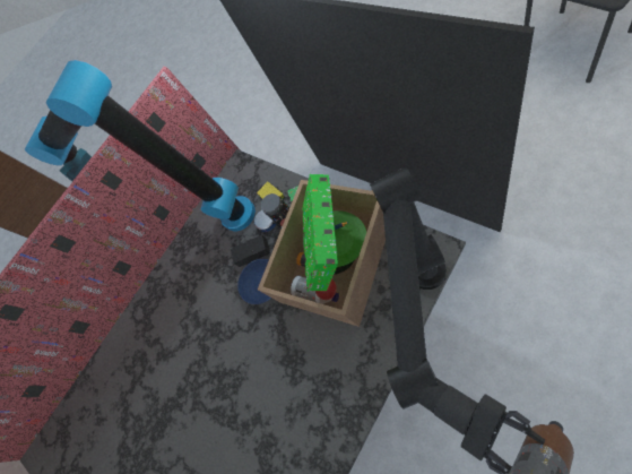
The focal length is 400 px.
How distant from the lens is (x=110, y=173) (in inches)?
53.43

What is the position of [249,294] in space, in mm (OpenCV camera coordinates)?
(-239, 206, 1449)

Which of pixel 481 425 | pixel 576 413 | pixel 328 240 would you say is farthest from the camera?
pixel 576 413

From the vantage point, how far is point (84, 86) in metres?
0.98

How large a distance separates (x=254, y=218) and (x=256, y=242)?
108 mm

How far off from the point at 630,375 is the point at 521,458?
114.5 cm

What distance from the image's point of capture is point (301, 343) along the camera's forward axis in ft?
4.36

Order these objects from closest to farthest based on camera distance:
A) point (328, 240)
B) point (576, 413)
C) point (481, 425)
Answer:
point (481, 425)
point (328, 240)
point (576, 413)

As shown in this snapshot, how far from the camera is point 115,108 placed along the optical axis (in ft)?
3.49

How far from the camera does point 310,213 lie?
3.841ft

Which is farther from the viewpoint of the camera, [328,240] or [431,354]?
[431,354]

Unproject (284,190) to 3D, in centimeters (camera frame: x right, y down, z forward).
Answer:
(-12.7, -18.5, 159.4)

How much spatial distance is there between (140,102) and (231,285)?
70.5 cm

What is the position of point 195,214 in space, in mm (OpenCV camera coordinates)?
(-511, -96, 1705)

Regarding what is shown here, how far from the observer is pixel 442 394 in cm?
86.2

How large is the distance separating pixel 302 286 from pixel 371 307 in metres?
0.23

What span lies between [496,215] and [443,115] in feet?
2.13

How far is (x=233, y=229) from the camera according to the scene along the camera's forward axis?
157.4 cm

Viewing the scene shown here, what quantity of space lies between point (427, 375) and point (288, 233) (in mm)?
654

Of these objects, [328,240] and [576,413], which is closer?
[328,240]

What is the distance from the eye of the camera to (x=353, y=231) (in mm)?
1339

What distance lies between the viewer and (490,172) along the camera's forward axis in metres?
1.47
